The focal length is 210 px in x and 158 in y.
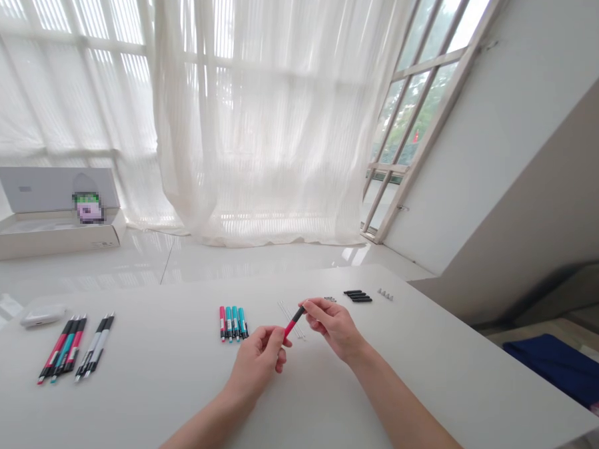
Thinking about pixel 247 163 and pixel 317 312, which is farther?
pixel 247 163

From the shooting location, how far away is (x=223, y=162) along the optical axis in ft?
2.714

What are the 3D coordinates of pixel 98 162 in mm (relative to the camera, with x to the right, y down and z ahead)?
(-802, -330, 711)

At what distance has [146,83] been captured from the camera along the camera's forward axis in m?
0.620

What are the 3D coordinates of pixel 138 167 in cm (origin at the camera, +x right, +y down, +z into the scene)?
(-65.7, -30.9, 75.5)

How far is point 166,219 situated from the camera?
0.916 m

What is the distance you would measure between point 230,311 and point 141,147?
85.5cm

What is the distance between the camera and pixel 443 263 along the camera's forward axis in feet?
2.666

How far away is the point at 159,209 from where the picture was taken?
877mm

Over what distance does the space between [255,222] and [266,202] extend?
142 millimetres

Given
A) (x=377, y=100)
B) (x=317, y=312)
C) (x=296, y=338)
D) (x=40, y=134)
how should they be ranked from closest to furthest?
(x=317, y=312) → (x=296, y=338) → (x=40, y=134) → (x=377, y=100)

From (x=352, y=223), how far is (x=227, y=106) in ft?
2.746

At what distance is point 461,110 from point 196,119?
83.4 cm

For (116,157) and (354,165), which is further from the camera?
(354,165)

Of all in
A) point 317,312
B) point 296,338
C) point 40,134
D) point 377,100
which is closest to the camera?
point 317,312

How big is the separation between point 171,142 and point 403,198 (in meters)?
0.928

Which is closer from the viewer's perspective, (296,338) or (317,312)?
(317,312)

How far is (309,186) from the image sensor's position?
0.999 metres

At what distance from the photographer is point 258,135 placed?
81.6 cm

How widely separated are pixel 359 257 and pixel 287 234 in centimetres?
46.2

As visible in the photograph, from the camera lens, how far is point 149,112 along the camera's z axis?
2.212 ft

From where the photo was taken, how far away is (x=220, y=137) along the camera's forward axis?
77.4cm

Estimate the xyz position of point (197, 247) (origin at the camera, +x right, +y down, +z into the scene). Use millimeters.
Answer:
(-565, 169, 1071)
